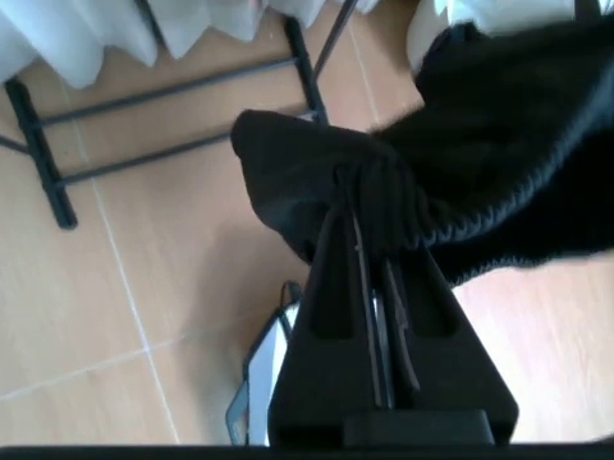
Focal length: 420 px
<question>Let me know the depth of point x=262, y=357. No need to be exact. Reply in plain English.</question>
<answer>Somewhere near 1.0 metres.</answer>
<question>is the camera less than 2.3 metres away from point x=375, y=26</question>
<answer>Yes.</answer>
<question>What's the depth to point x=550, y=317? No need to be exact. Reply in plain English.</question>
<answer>I'd estimate 1.4 metres.</answer>
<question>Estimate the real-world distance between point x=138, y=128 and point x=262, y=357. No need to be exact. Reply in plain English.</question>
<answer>Around 0.7 metres, point to point.</answer>
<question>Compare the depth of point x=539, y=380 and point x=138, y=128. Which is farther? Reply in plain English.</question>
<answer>Point x=539, y=380 sits farther back.</answer>
